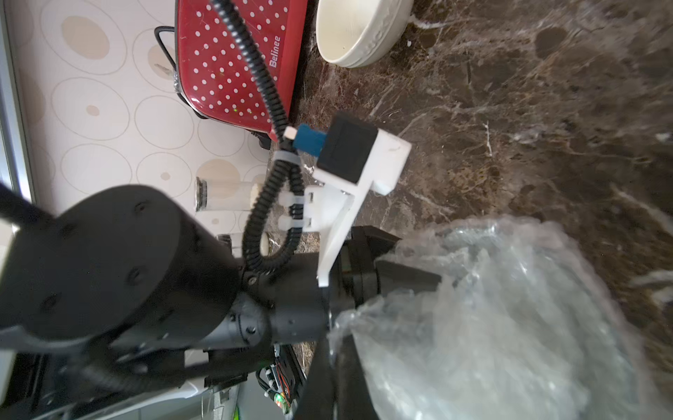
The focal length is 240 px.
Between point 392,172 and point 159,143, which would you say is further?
point 159,143

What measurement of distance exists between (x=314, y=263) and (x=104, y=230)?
107 millimetres

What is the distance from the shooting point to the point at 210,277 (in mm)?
111

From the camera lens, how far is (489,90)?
17.9 cm

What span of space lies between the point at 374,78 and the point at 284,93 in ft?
0.66

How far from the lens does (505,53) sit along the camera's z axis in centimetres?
17.0

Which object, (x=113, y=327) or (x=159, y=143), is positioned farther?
(x=159, y=143)

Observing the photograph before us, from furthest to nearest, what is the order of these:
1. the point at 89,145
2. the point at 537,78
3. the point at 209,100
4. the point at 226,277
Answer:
the point at 89,145 > the point at 209,100 > the point at 537,78 > the point at 226,277

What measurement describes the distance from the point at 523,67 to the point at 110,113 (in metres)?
0.64

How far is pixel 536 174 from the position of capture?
0.506ft

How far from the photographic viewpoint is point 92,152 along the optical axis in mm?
459

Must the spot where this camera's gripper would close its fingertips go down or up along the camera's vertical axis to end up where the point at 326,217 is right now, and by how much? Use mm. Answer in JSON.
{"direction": "up", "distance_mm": 46}

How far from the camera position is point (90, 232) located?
3.66 inches

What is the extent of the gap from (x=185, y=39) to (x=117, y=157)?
0.29 metres

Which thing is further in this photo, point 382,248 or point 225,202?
point 225,202

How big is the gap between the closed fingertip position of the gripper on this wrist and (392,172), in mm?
82

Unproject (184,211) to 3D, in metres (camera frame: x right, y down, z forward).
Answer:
(-0.066, 0.001, 0.103)

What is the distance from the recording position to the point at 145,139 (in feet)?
1.62

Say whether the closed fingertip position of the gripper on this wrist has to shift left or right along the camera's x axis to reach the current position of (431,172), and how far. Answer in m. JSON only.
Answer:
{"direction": "right", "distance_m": 0.088}

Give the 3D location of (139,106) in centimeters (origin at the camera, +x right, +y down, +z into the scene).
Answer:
(-39.1, -19.0, 46.9)

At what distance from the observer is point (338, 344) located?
83 millimetres

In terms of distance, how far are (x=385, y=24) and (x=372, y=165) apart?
14.8 centimetres

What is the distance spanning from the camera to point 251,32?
0.37 m

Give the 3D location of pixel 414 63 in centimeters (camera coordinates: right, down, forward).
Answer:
(7.9, -13.4, 23.3)

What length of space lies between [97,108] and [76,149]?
0.08 metres

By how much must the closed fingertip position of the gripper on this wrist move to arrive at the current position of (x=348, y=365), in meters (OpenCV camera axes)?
(0.003, -0.005, -0.022)

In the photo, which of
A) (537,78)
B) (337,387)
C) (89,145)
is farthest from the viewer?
(89,145)
